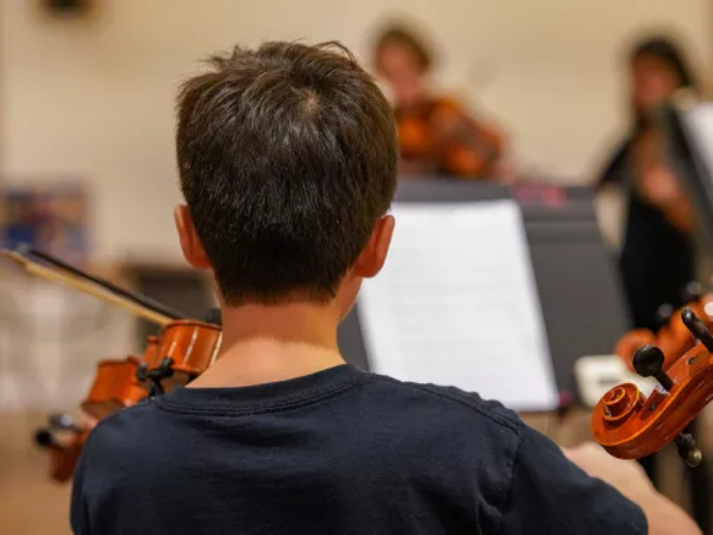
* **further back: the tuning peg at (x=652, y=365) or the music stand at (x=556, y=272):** the music stand
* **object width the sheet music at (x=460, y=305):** 0.8 feet
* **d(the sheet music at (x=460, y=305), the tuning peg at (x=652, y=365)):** 2.4 feet
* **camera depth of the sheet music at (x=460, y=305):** 7.5 feet
